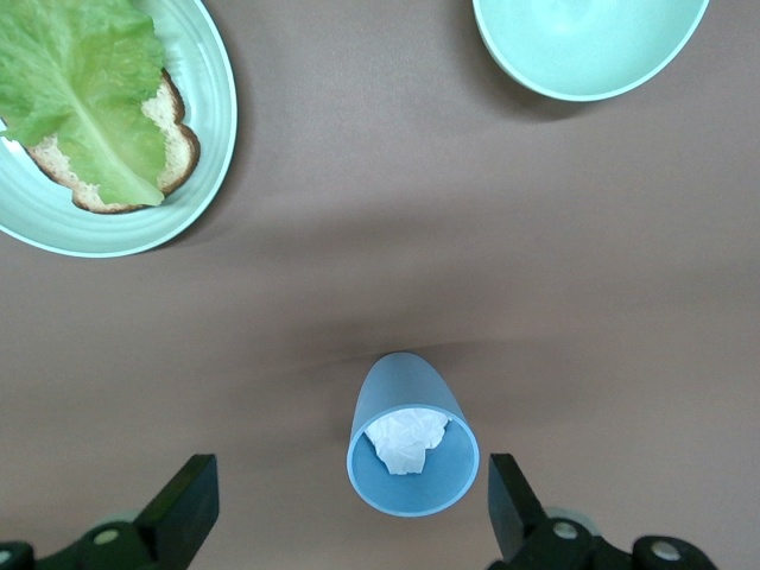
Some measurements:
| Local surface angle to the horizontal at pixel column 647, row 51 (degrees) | 60 |
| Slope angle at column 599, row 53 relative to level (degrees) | 40 |
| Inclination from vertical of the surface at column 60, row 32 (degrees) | 79 |
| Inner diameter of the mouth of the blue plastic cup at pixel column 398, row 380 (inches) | 2.9 |
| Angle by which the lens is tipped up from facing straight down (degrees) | 16 |
